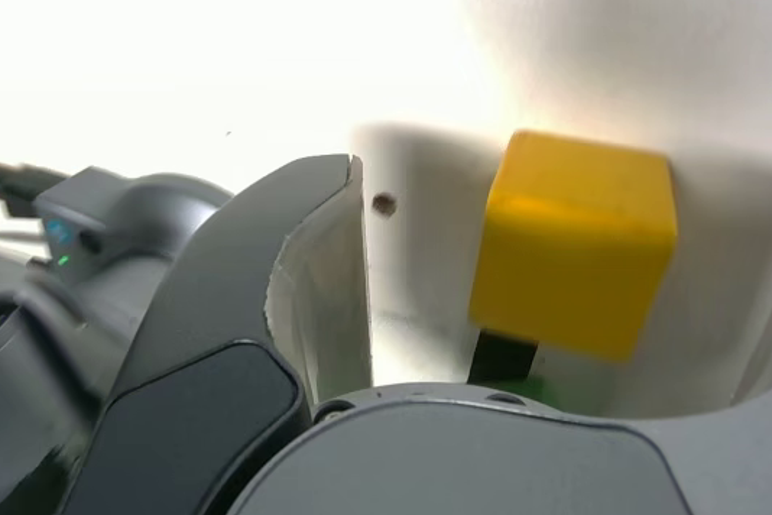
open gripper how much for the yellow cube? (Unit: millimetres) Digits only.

40

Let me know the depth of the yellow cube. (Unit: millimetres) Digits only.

124

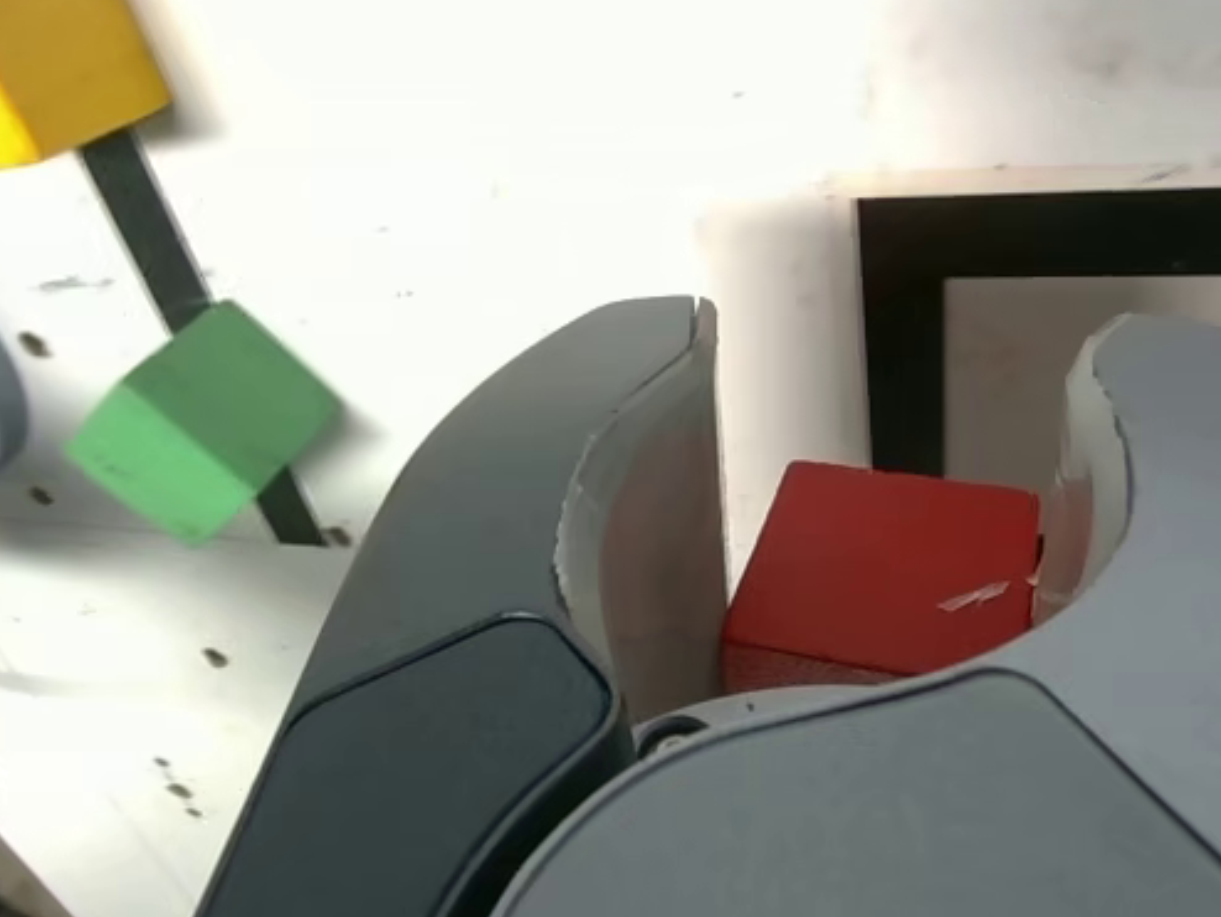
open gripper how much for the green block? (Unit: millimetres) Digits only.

54

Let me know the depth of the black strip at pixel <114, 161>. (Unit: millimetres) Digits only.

236

